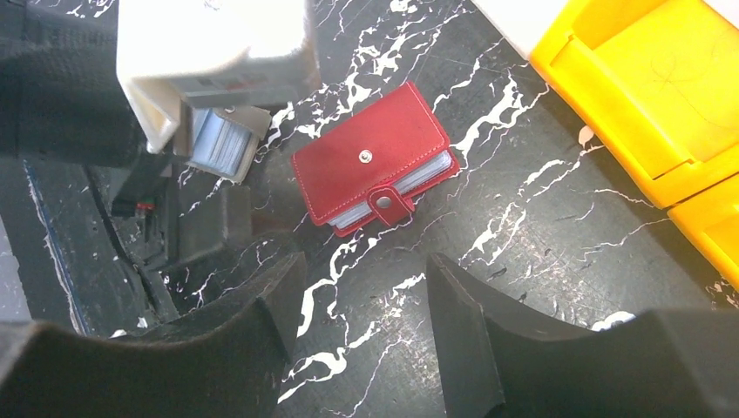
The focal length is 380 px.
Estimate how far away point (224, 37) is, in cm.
9.5
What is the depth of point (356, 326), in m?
0.274
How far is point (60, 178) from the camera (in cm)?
41.7
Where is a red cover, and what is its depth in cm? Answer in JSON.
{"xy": [396, 130], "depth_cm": 25.2}
